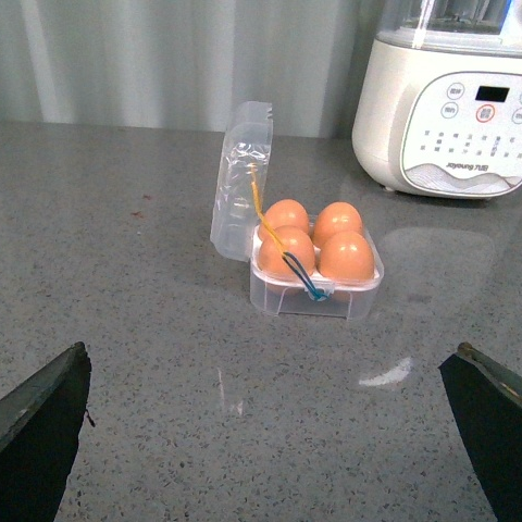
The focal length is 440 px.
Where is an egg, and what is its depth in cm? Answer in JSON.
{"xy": [338, 216], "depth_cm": 35.0}
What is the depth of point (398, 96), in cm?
48.1
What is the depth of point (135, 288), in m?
0.353
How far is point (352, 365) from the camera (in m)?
0.291
